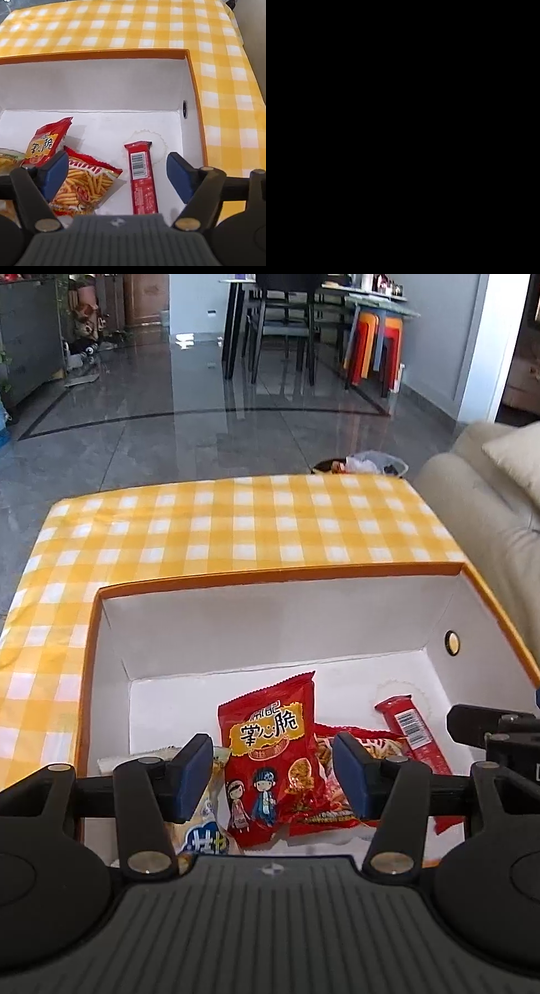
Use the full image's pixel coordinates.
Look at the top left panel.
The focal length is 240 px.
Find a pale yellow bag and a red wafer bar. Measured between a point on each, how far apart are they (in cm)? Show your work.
Pale yellow bag: at (1, 161), depth ≈ 26.0 cm
Red wafer bar: at (142, 178), depth ≈ 26.4 cm
Gap across the image ≈ 17.1 cm
Depth gap = 26.4 − 26.0 = 0.4 cm
Total distance = √(gap across the image² + depth gap²) = √(17.1² + 0.4²) = 17.1 cm
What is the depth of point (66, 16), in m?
0.540
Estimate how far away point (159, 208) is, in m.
0.254
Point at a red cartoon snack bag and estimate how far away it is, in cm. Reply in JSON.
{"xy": [45, 143], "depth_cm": 28.0}
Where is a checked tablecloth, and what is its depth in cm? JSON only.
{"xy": [122, 25], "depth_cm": 48.8}
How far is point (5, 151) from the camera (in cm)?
27.7
